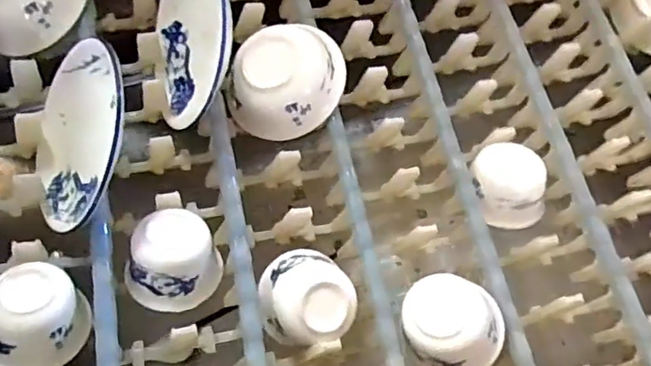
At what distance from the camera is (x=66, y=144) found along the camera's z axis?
467mm

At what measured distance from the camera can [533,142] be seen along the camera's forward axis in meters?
0.563

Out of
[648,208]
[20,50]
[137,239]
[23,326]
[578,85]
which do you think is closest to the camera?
[23,326]

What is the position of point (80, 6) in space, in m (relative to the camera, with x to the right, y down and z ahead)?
(-0.218, -0.157, 0.487)

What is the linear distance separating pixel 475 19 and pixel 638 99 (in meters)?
0.178

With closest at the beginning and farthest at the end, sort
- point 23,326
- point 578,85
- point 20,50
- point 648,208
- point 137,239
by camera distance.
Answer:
point 23,326 → point 137,239 → point 20,50 → point 648,208 → point 578,85

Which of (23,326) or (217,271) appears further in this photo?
(217,271)

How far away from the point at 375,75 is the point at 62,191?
0.993 ft

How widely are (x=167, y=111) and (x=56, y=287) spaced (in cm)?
18.7

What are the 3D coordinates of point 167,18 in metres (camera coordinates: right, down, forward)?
(-0.148, -0.155, 0.521)

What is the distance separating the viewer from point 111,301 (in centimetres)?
40.4

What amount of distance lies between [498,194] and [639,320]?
14.3 centimetres

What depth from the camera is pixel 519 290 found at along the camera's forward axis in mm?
768

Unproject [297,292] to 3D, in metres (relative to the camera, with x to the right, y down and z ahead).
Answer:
(-0.021, 0.082, 0.426)

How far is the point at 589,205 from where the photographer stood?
521 millimetres

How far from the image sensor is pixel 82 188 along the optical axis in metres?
0.429

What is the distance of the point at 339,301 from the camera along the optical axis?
43.2 cm

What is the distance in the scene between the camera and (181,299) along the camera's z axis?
1.425 feet

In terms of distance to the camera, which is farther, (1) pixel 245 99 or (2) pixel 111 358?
(1) pixel 245 99

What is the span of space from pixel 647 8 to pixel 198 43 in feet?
1.566

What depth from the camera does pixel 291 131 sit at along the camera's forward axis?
0.507m

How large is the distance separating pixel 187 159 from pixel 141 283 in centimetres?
12.8

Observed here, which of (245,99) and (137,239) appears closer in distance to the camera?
(137,239)
